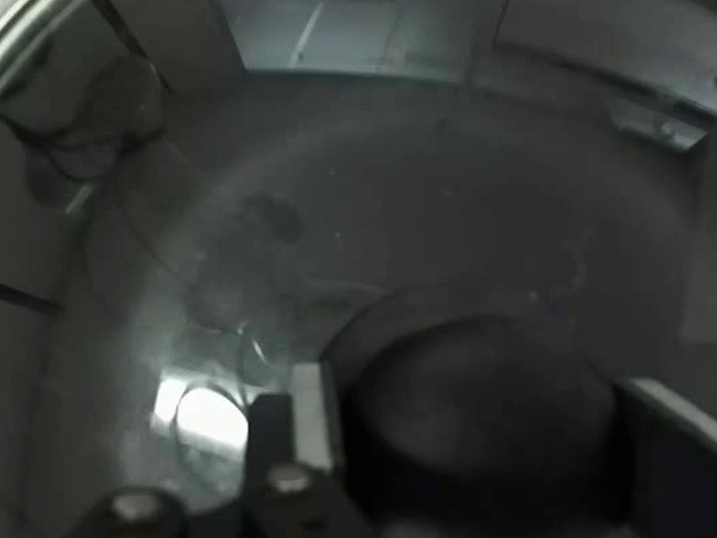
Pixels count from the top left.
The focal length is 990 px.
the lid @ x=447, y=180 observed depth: 21 cm
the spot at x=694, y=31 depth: 20 cm
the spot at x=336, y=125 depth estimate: 21 cm
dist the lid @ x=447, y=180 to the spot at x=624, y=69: 4 cm
